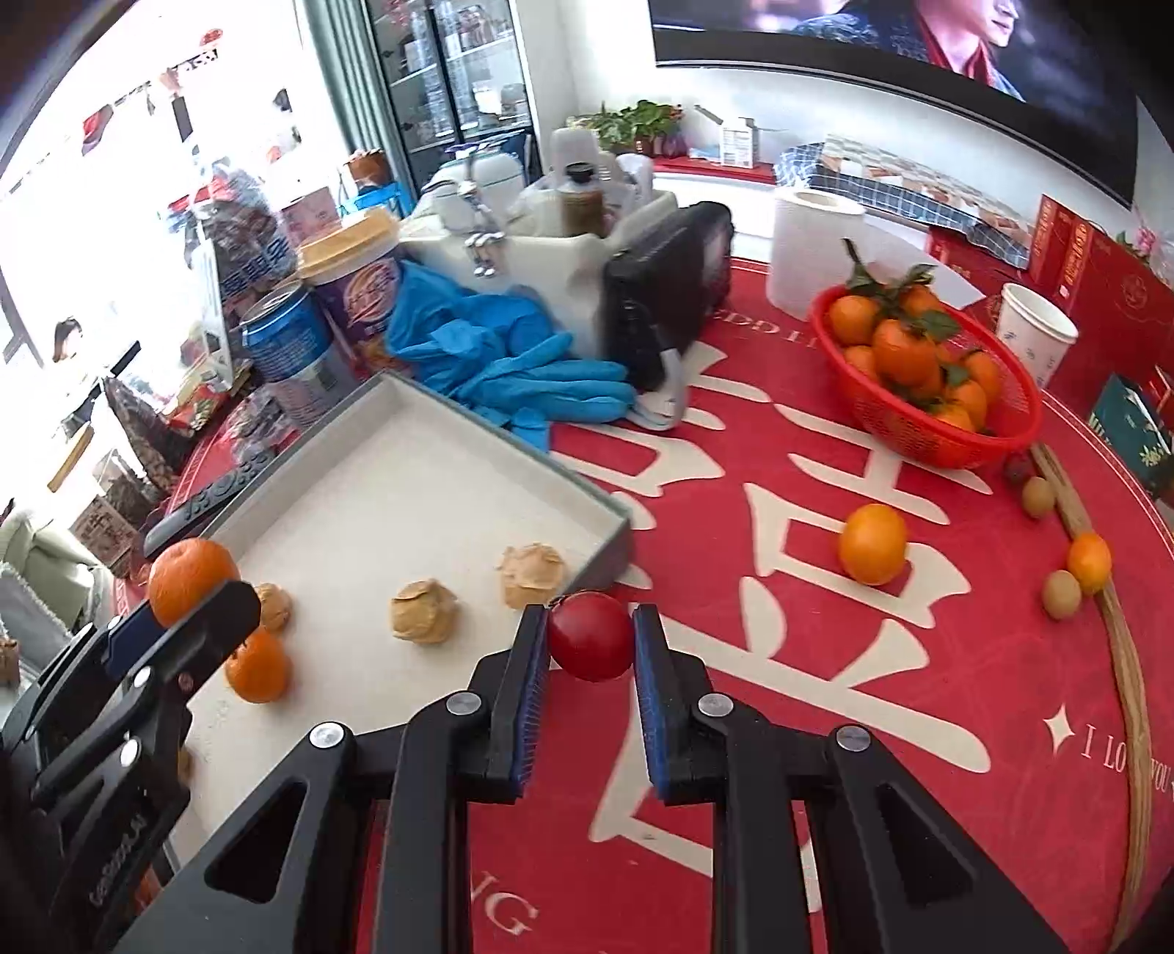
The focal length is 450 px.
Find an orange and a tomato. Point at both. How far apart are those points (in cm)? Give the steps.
Orange: pixel (874, 538), depth ≈ 16.6 cm
Tomato: pixel (588, 627), depth ≈ 11.2 cm
Gap in the image plane ≈ 12.2 cm
Depth gap = 16.6 − 11.2 = 5.4 cm
Distance = √(gap in the image plane² + depth gap²) = √(12.2² + 5.4²) = 13.3 cm
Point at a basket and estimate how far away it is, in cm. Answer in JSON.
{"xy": [907, 428], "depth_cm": 19.4}
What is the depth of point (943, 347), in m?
0.228
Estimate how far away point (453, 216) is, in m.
0.237
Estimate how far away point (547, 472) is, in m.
0.213
